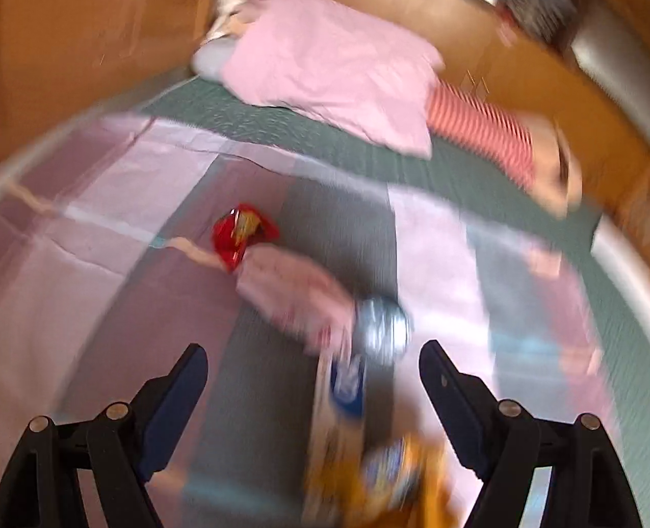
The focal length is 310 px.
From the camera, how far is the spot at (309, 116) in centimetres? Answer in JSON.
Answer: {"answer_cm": 60.6}
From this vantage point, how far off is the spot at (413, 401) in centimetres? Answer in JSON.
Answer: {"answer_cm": 25.7}
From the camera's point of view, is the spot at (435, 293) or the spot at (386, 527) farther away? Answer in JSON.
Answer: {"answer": "spot at (435, 293)"}
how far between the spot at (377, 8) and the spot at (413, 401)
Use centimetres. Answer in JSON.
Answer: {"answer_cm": 118.6}
